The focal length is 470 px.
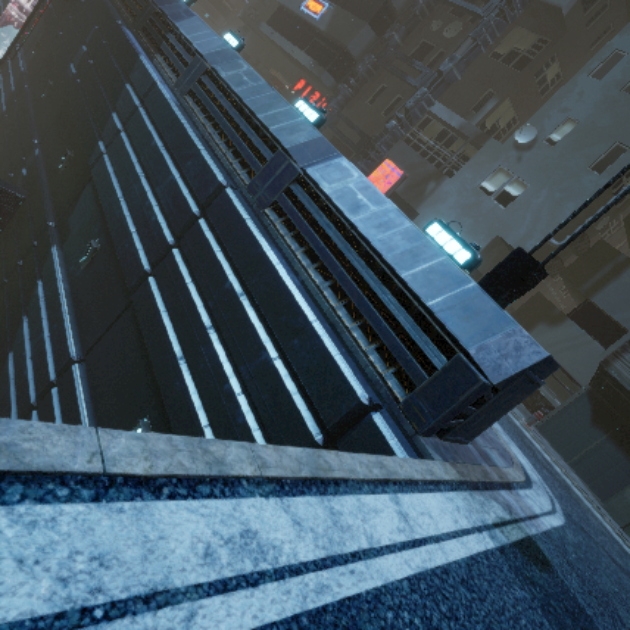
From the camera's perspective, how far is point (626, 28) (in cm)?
1871

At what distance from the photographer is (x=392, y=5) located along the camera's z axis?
2304 cm

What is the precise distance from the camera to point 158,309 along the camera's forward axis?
10.2 m

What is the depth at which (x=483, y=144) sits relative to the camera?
20.9 metres

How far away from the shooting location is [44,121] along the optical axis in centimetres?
1890

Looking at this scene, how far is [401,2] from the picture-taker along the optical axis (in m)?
23.0

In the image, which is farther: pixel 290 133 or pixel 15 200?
pixel 15 200

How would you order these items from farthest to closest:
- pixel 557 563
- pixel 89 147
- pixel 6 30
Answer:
pixel 6 30 > pixel 89 147 > pixel 557 563

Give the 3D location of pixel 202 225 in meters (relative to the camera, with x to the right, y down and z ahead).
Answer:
(-2.51, -2.00, 10.17)

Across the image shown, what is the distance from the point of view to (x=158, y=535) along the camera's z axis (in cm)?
245

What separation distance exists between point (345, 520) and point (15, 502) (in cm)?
250

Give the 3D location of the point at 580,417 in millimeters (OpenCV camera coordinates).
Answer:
(8412, 3173, 15897)

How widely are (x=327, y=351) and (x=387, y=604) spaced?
4.19 metres

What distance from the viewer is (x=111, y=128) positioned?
564 inches

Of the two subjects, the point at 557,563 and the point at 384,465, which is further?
the point at 557,563

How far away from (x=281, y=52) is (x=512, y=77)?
47.7ft

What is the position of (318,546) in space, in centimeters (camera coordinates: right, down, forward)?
(1, 157, 337)

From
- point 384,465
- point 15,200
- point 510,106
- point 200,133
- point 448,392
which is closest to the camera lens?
point 384,465

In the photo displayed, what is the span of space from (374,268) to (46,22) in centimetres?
2559

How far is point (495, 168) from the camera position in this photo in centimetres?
2034

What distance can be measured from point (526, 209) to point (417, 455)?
615 inches

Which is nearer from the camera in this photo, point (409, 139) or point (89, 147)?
point (89, 147)

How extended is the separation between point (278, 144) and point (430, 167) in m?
13.9
